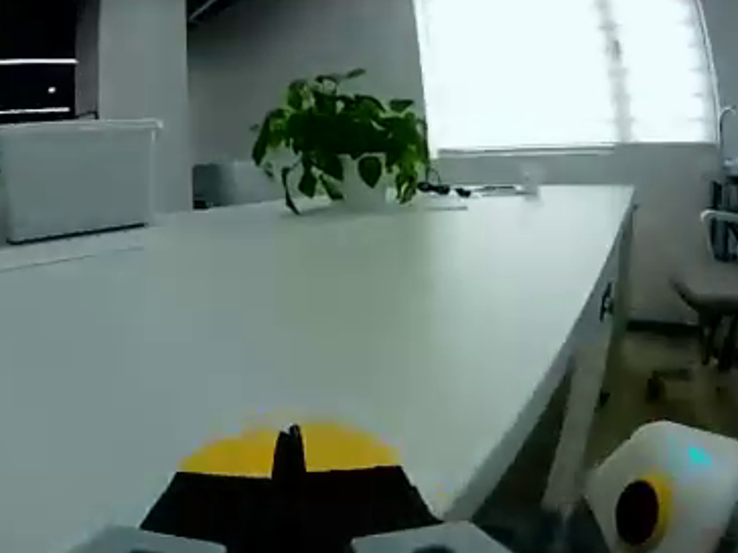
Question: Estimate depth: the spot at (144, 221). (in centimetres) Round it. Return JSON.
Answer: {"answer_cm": 86}

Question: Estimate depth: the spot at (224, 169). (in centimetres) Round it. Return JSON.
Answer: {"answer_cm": 371}

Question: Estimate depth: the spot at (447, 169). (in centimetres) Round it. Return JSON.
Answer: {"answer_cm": 265}

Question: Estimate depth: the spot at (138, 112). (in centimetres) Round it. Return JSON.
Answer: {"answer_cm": 267}

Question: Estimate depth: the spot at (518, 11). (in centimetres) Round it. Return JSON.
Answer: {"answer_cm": 213}

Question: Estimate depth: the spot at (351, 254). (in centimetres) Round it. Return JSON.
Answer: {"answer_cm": 49}

